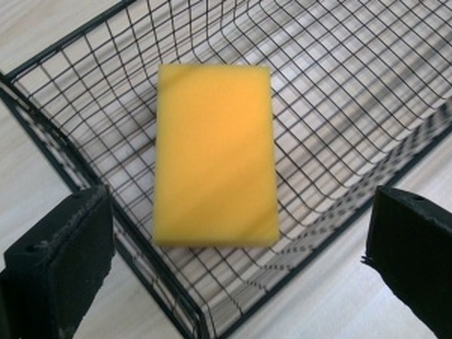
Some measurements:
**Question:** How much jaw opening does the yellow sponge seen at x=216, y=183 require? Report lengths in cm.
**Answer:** roughly 6.6 centimetres

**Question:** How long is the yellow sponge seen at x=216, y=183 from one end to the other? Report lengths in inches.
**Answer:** roughly 4.2 inches

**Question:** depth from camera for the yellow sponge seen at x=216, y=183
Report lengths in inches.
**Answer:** roughly 7.1 inches

